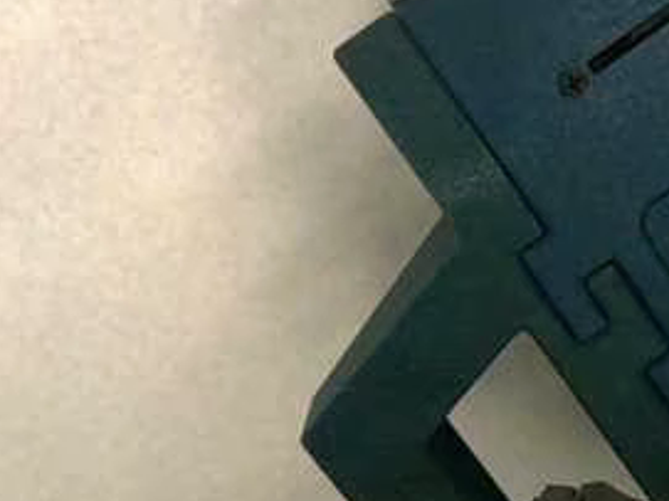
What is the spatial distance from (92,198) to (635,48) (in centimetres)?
14.1

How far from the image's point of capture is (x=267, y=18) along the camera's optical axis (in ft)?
0.797

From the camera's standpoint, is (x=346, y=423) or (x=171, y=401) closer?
(x=346, y=423)

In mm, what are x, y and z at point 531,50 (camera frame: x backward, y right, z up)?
(-153, 28, 28)

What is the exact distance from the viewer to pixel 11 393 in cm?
26.1

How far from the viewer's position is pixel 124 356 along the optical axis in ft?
0.846

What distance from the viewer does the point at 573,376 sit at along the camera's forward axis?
16.0 cm

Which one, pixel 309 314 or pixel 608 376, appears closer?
pixel 608 376

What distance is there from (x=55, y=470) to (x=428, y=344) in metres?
0.134

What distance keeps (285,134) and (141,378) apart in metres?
0.066

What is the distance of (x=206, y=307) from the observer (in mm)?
255

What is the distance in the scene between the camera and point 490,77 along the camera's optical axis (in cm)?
15.4

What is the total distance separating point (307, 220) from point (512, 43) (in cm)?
10.4

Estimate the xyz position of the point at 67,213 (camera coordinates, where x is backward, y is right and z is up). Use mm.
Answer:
(-254, -58, 8)

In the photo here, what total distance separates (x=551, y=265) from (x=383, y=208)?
0.093 m

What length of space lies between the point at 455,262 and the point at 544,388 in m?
0.089

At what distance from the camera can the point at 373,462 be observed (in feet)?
0.544

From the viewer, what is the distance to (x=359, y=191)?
0.811 ft

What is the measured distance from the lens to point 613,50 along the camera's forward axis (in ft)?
0.496

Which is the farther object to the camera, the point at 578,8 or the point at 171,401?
the point at 171,401

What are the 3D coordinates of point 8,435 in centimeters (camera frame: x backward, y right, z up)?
(-26.3, -7.5, -4.4)
